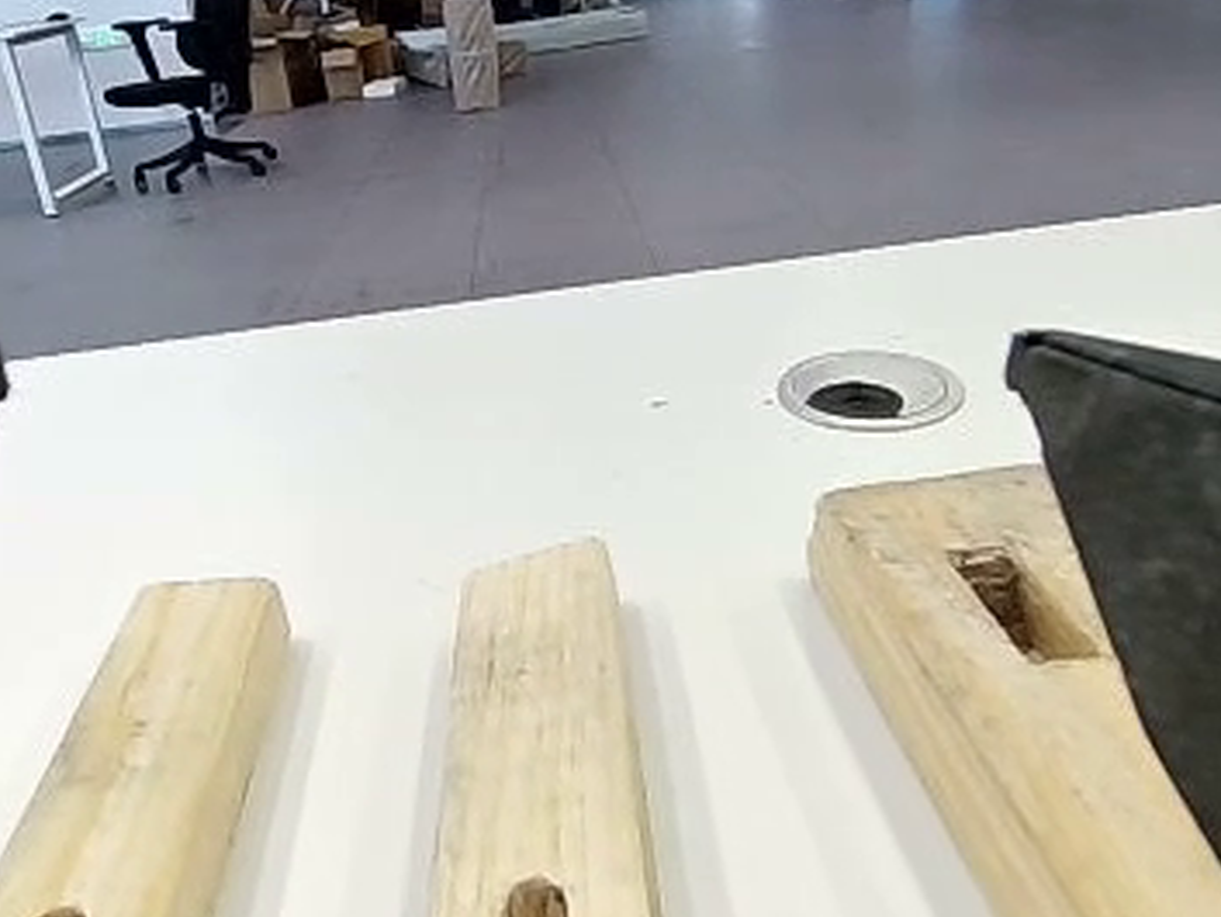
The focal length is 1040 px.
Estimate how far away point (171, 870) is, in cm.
18.6
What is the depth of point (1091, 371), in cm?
8.2
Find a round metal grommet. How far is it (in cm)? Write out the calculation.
Position in the image: (842, 389)
Edge pixels: (779, 391), (963, 391)
Span in the image = 963 - 779 = 184 px
True span ≈ 6.5 cm
Distance = focal length · true span / span in the image = 1040 · 6.5 / 184 = 36.7 cm
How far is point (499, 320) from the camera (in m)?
0.497
